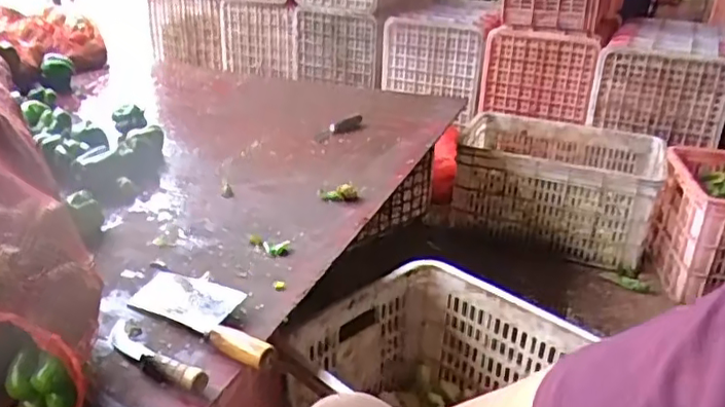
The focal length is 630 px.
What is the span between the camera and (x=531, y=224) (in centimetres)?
165.4

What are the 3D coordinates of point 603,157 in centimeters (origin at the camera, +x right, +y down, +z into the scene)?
(65.1, -12.4, 173.4)

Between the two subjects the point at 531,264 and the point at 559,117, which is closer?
the point at 531,264

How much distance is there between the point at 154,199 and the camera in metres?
1.125

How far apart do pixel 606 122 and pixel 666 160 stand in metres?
0.241

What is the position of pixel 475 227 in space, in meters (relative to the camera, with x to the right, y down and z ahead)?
(0.302, 0.065, 1.700)

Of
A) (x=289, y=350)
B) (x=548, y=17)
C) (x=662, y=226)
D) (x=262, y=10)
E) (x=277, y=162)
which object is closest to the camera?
(x=289, y=350)

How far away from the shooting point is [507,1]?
1.813 metres

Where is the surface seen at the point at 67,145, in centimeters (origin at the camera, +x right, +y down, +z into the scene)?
(-57.3, -11.3, 119.9)

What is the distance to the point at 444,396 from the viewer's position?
1101 millimetres

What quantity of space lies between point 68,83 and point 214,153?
1.878 ft

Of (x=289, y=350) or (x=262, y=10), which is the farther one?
(x=262, y=10)

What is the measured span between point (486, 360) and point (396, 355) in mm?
152

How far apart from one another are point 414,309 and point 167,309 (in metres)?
0.442

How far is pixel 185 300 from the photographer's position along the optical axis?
828 mm

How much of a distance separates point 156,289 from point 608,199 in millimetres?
1118

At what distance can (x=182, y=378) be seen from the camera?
0.691m

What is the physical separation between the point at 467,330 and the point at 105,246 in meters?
0.604

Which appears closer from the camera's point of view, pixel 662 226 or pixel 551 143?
pixel 662 226

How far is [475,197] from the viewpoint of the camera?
5.527 ft

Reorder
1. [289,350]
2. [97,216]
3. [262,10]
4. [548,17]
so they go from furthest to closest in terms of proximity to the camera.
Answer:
[262,10] > [548,17] > [97,216] > [289,350]

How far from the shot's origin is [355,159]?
1292 millimetres

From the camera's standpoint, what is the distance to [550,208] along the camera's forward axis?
5.295ft
